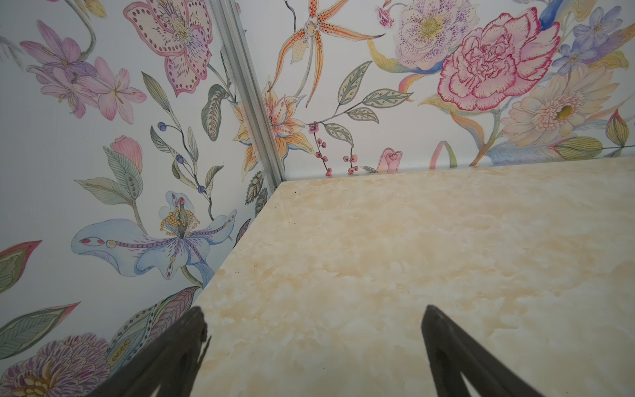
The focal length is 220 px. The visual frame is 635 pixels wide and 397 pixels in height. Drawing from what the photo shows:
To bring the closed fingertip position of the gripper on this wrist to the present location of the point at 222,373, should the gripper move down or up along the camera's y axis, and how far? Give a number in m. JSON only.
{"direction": "down", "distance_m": 0.111}

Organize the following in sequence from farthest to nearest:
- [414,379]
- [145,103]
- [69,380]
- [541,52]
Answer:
[541,52] → [145,103] → [69,380] → [414,379]

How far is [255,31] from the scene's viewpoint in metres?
0.431

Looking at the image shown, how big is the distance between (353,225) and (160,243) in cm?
28.1

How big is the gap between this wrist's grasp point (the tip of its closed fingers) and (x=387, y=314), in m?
0.162

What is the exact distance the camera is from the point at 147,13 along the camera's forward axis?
11.63 inches

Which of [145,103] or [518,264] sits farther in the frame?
[145,103]

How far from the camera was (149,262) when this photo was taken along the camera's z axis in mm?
300

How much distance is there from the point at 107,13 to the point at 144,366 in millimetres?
360

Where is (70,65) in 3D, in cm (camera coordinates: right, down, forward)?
(-25.3, -12.3, 23.0)

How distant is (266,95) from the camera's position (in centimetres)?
48.8

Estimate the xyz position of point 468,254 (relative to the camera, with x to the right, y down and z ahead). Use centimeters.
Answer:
(18.2, 6.7, 26.3)

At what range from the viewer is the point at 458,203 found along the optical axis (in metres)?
0.341

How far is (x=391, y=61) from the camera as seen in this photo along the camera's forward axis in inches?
15.83

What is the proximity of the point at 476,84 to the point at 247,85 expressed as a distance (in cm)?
42.5

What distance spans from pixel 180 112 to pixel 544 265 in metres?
0.495

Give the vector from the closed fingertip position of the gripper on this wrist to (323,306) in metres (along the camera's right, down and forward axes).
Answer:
(0.010, 0.067, 0.152)

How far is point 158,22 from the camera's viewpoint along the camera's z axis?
1.019 ft

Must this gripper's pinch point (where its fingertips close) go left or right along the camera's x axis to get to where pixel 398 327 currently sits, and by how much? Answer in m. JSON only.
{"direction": "right", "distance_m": 0.080}

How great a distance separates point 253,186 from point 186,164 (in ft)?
0.552

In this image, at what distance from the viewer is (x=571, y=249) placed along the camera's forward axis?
0.241 metres

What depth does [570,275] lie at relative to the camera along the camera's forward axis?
0.219 m

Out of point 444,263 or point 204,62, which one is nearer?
point 444,263

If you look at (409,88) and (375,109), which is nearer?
(409,88)

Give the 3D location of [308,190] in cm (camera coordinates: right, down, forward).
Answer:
(-1.2, -0.6, 47.2)

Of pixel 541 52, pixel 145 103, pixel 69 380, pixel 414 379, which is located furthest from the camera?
pixel 541 52

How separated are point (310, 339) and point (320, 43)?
0.439 meters
